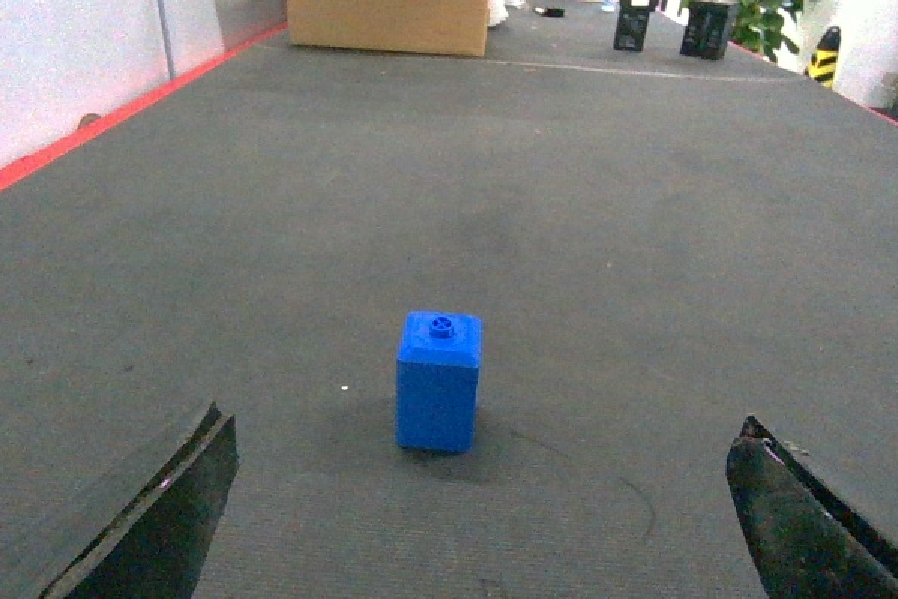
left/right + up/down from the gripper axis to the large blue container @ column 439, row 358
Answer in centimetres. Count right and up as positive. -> -0.6, -13.7
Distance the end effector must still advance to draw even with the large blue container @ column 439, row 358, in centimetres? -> 18.2
